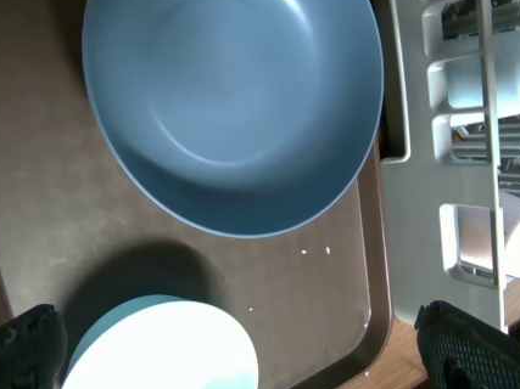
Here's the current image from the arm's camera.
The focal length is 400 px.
Q: The brown tray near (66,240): how far in front of the fingers, along the direction the hand points in millimeters? Number only.
A: 125
